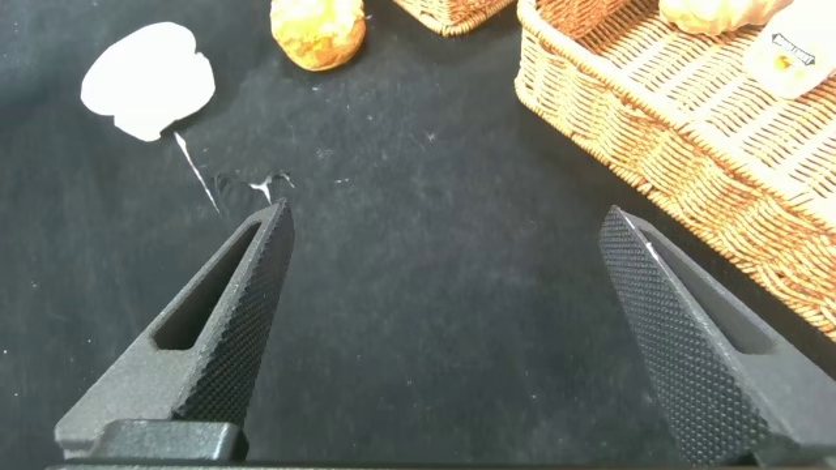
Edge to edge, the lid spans 9 cm.
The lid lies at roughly 35 cm from the camera.
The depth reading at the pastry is 34 cm.
